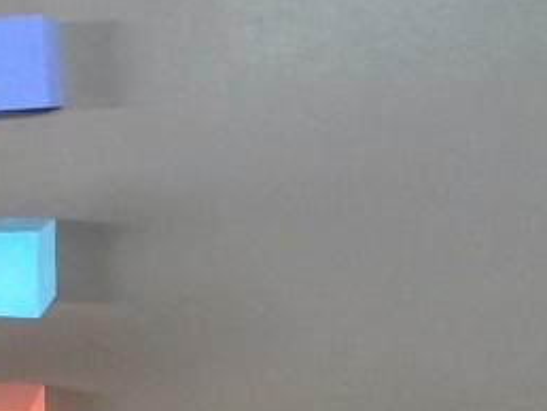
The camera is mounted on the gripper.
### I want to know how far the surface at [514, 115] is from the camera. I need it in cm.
Around 60.1 centimetres.

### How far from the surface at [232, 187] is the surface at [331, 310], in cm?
Around 11.6 centimetres.

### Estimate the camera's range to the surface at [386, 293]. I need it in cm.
Around 61.2 centimetres.

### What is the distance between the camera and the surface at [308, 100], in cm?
Around 58.8 centimetres.

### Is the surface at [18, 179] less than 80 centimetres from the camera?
Yep.

